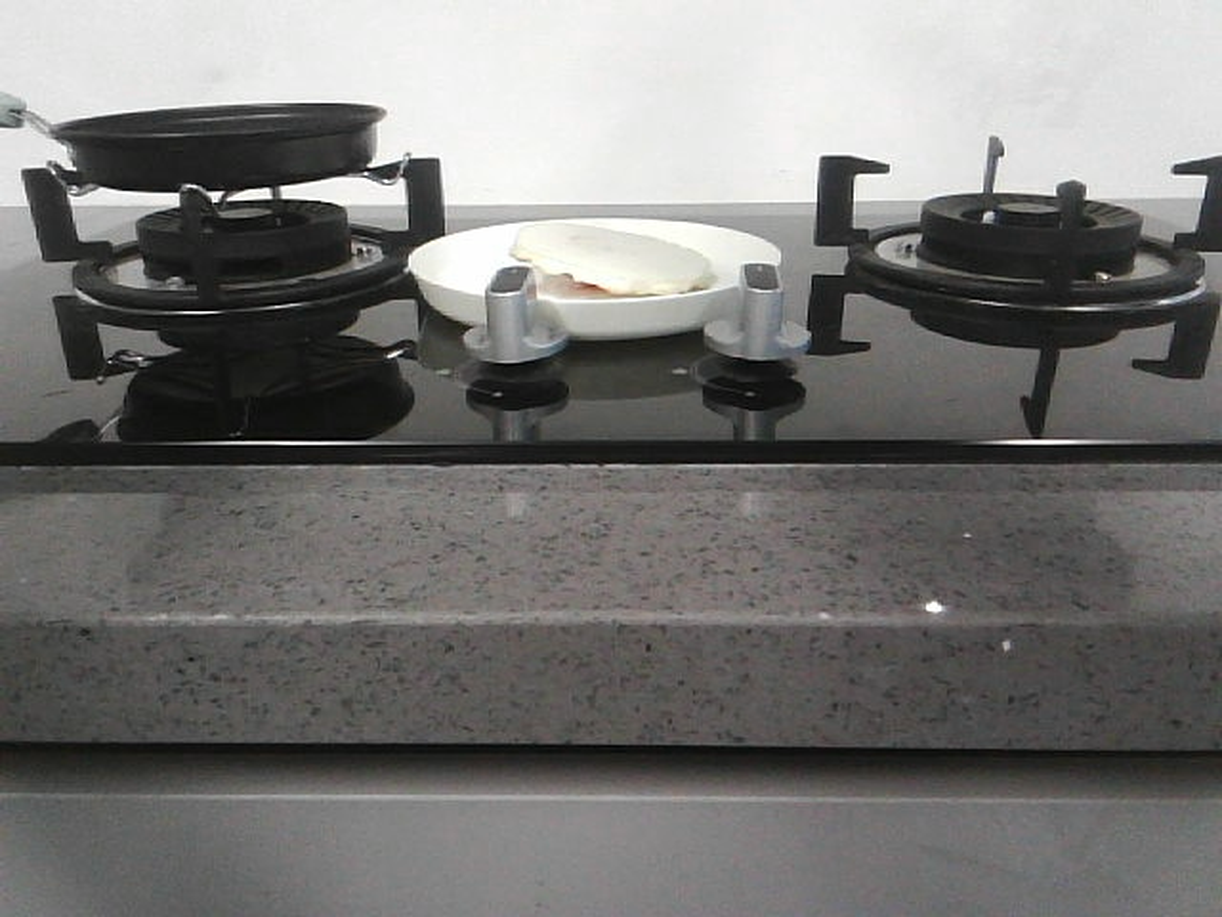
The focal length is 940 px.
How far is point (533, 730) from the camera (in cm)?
24.4
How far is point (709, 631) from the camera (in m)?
0.23
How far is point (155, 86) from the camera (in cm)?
76.3
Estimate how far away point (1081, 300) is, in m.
0.44
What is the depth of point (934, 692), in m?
0.24
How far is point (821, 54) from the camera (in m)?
0.74
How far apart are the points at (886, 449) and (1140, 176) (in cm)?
62.2
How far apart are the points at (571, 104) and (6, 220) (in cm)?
49.4
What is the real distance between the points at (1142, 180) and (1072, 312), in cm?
43.1
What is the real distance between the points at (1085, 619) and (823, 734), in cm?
7.0
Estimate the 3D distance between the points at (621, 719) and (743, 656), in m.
0.04
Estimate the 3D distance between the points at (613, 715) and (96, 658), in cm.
13.2
